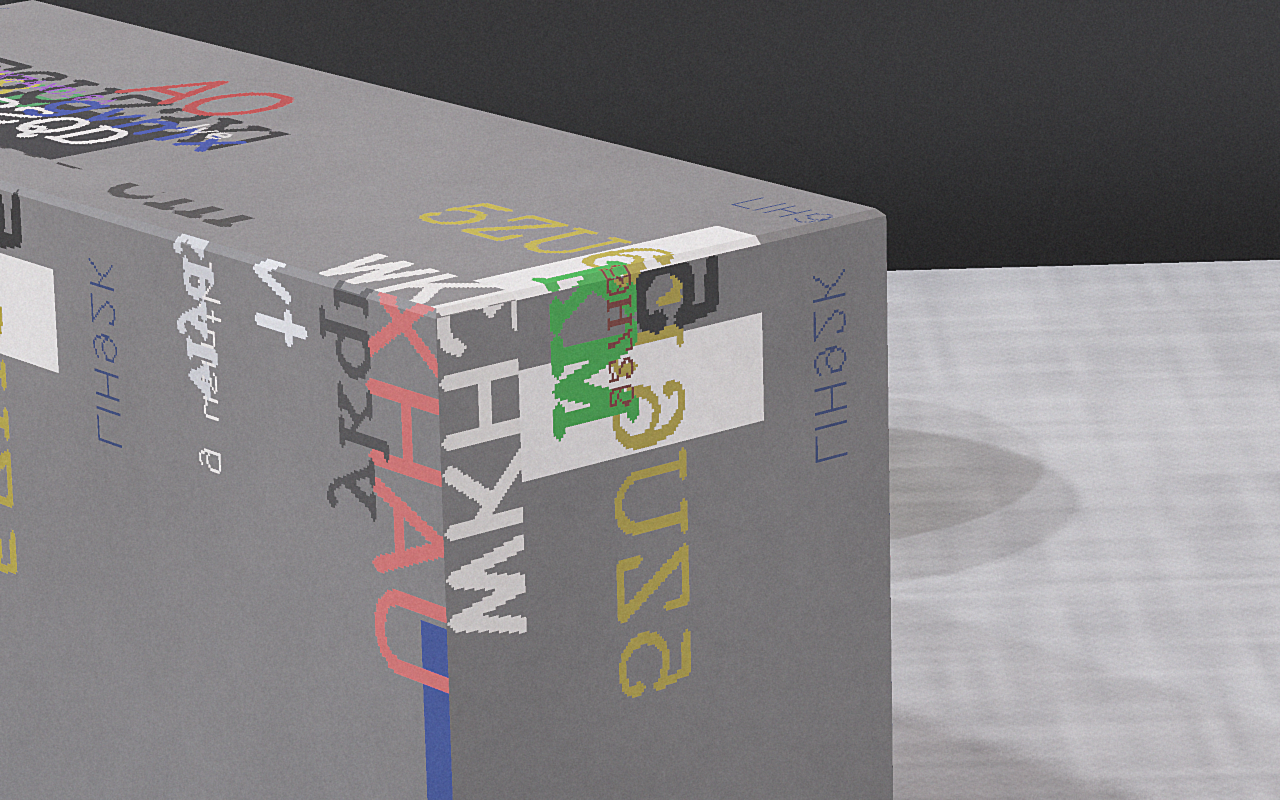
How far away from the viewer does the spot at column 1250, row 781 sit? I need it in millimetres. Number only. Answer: 688
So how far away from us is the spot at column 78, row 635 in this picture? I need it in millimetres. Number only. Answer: 611
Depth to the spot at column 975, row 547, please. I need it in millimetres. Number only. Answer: 787
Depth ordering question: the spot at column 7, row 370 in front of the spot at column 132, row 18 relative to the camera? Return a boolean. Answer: True
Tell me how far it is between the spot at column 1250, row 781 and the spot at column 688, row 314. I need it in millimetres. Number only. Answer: 152
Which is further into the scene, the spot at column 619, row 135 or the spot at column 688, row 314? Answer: spot at column 619, row 135
